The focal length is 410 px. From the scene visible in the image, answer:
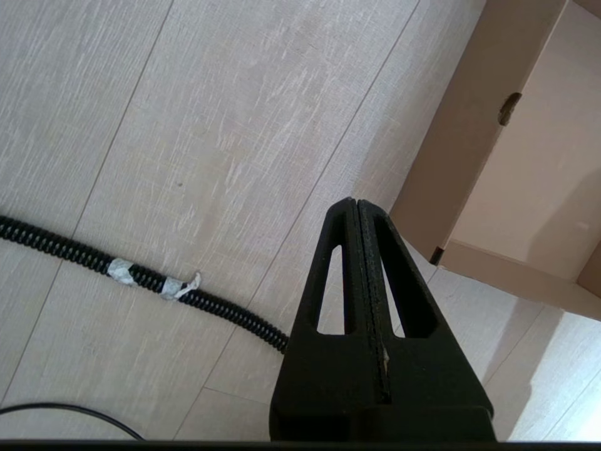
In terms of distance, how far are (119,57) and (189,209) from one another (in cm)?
15.5

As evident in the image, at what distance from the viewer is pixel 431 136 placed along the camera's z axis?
441 millimetres

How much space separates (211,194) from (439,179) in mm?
236

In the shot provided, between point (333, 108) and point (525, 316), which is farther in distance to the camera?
point (525, 316)

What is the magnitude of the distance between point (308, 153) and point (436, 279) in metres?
0.239

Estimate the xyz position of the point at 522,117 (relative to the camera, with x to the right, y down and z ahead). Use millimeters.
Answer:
(257, -125, 459)

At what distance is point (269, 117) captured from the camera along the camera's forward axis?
0.419m

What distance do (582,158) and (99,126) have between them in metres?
0.554

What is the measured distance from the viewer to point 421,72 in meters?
0.429

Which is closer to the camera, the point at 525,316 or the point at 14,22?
the point at 14,22

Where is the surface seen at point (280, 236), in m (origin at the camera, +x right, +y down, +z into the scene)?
(-0.022, 0.013, 0.467)

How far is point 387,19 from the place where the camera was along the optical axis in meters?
0.404

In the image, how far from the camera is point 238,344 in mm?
506

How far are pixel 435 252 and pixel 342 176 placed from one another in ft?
0.461

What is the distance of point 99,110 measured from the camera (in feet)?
1.279

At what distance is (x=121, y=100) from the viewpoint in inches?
15.35

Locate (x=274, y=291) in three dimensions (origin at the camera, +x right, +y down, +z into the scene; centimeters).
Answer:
(-3.1, 7.9, 48.9)

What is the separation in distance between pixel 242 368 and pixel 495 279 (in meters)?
0.322

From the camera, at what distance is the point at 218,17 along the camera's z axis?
1.245ft

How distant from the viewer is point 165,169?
1.377 ft
